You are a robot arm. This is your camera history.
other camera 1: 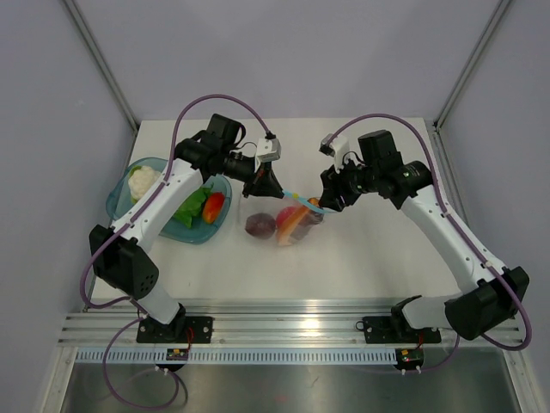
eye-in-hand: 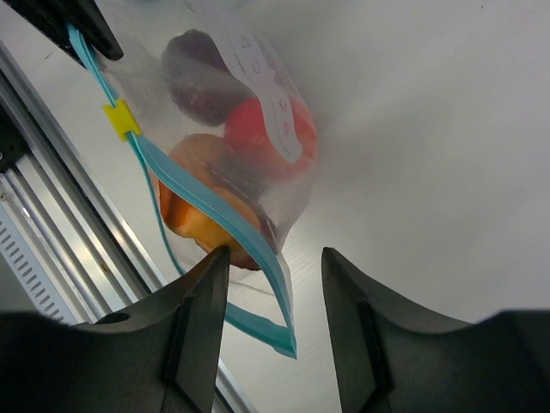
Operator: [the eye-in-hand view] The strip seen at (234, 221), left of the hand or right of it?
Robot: Left.
